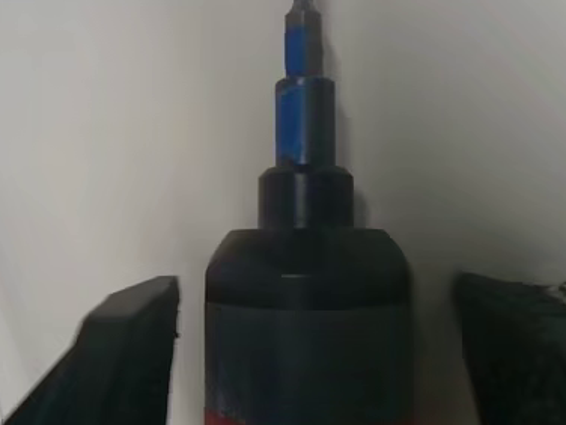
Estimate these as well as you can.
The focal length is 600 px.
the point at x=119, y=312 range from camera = 8.3 cm
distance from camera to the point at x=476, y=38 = 9.6 cm
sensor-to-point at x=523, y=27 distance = 9.4 cm
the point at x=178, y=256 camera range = 11.6 cm
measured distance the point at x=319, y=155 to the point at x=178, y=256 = 3.6 cm
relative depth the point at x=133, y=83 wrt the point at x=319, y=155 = 2.4 cm
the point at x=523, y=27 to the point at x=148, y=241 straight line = 7.9 cm
